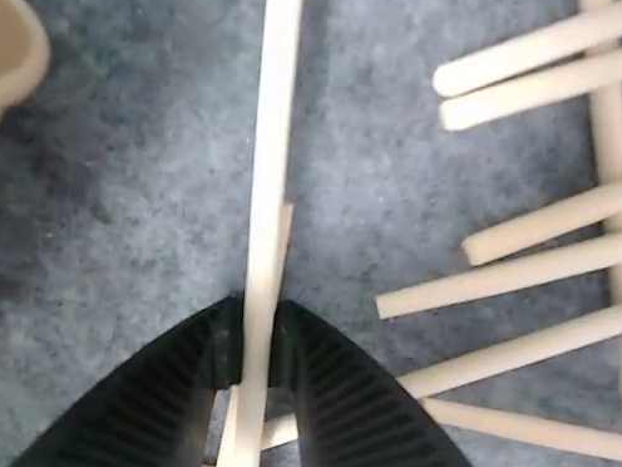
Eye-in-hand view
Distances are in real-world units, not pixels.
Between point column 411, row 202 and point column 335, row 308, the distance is 3 cm.
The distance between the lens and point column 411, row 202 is 11 cm.
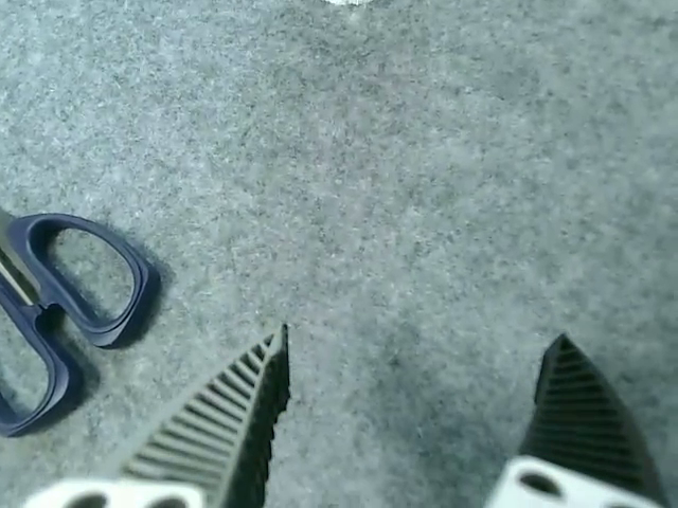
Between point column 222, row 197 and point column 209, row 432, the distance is 11 cm.
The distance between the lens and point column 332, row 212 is 17 cm.
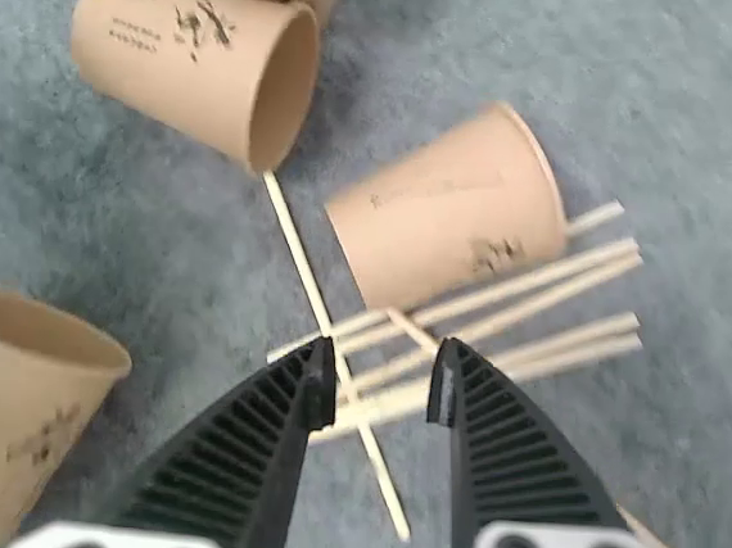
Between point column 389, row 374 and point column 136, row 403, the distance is 11 cm.
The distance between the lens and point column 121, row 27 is 23 cm.
